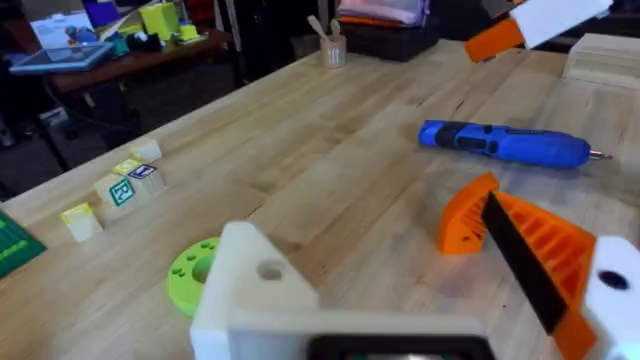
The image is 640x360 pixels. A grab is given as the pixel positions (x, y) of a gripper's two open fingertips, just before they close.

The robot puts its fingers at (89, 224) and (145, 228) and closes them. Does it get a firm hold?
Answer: No

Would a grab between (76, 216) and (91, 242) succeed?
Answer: Yes

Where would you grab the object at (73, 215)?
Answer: [[62, 238], [107, 217]]

